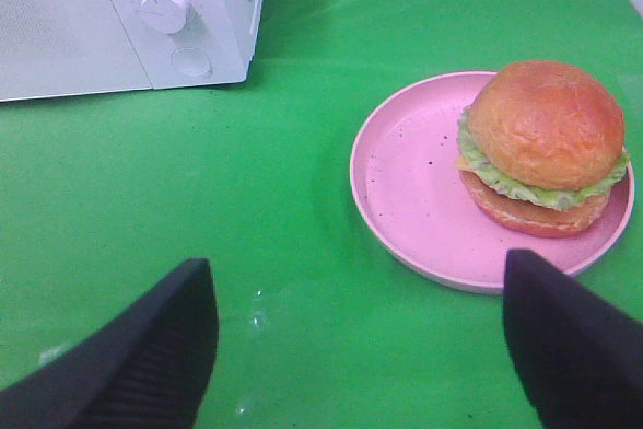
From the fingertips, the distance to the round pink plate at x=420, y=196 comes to 310 mm.
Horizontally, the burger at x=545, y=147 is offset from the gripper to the right.
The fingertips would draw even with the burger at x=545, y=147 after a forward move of 209 mm.
